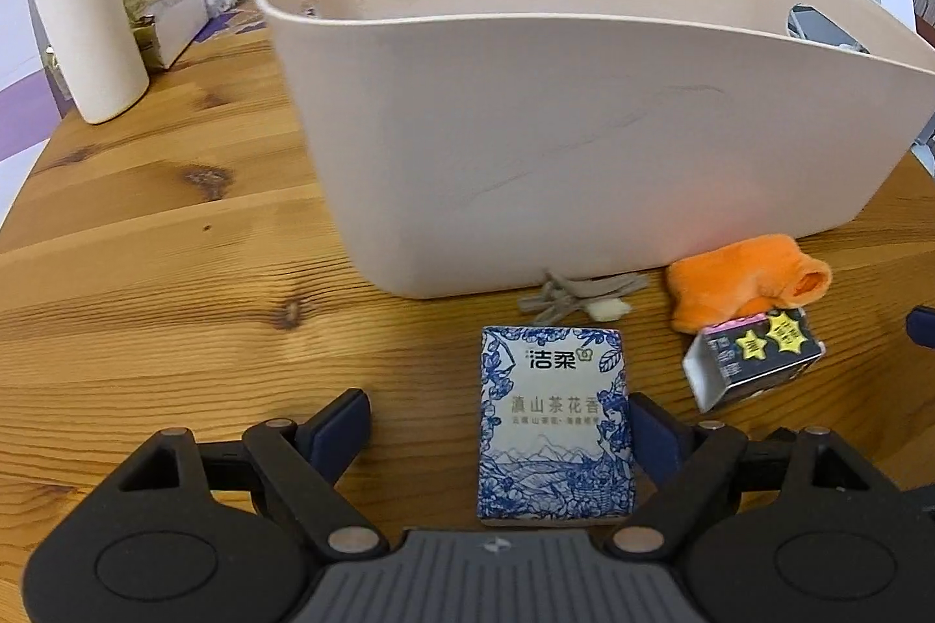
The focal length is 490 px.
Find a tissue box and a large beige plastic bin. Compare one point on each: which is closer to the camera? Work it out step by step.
Tissue box: at (555, 460), depth ≈ 12.6 cm
Large beige plastic bin: at (523, 82), depth ≈ 10.0 cm
Comparison: 10.0 < 12.6
Closer to the camera: large beige plastic bin
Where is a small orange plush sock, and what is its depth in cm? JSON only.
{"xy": [761, 273], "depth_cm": 15.0}
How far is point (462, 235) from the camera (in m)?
0.145
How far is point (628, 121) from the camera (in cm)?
11.5
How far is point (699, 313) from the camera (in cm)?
16.1
